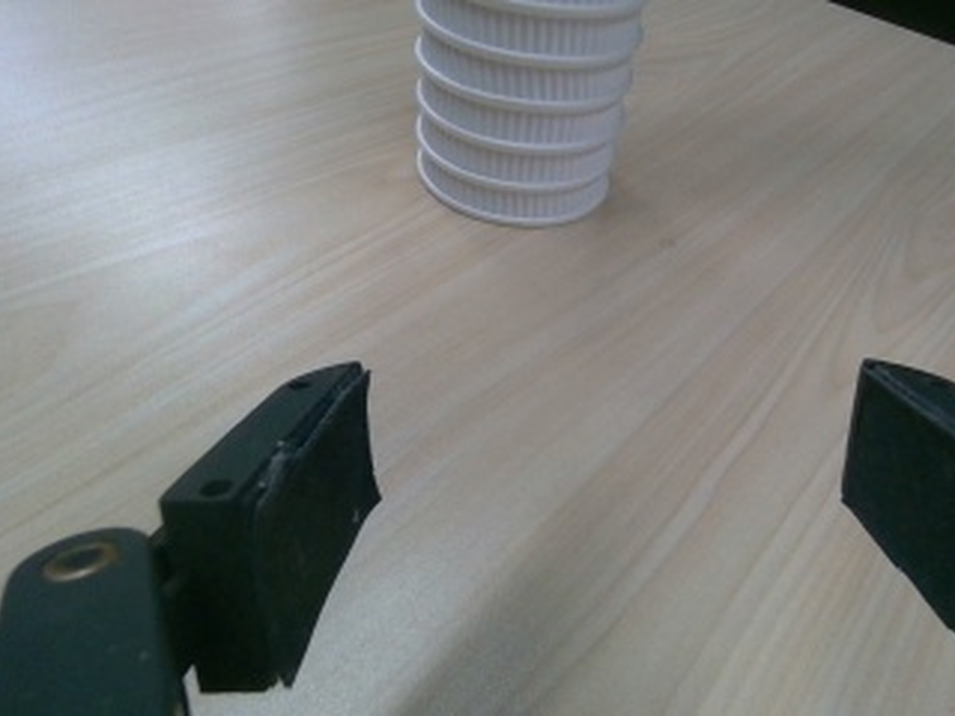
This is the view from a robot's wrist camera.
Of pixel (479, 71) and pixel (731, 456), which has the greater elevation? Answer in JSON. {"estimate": "pixel (479, 71)"}
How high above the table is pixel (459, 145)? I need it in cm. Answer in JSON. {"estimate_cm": 2.7}
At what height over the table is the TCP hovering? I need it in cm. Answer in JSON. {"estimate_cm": 5.7}
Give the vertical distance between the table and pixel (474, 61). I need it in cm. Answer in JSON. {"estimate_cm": 5.8}
